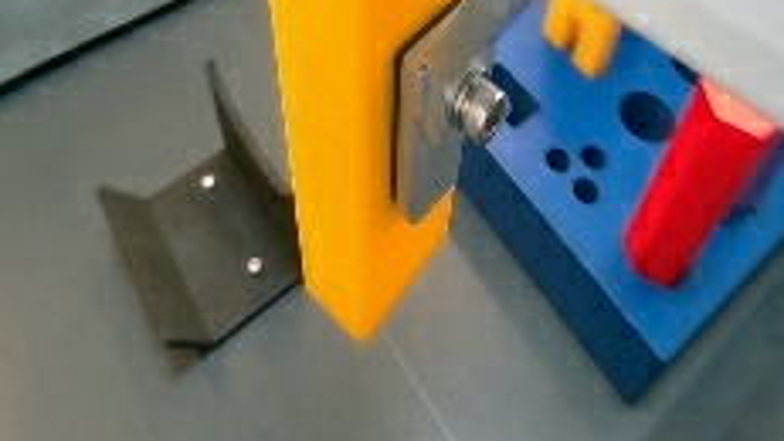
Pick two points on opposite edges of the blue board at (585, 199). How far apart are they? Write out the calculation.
Real span ≈ 17.8 cm
Endpoints: (524, 267), (691, 85)
Apparent span = √((691 − 524)² + (267 − 85)²) = 247 px
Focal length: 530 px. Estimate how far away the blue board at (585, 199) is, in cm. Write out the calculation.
Distance from the camera = focal length × real span ÷ apparent span = 530 × 17.8 ÷ 247 = 38.2 cm
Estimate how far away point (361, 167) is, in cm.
13.7
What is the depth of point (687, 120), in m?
0.282
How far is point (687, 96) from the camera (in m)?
0.410
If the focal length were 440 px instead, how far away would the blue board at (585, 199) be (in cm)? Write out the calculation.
Distance from the camera = focal length × real span ÷ apparent span = 440 × 17.8 ÷ 247 = 31.7 cm
